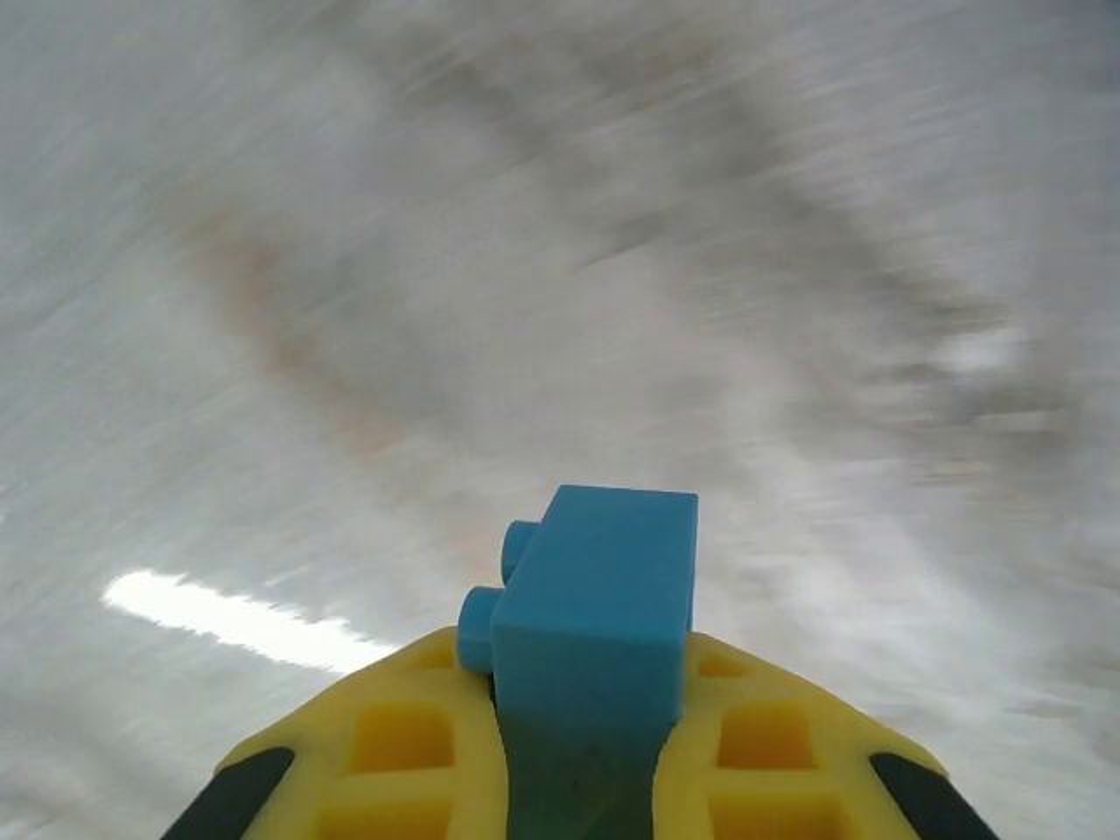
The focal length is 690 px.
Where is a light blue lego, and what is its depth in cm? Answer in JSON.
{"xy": [585, 629], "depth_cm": 6.6}
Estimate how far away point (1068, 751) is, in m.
0.270
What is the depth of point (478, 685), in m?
0.075
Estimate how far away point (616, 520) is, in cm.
8.5
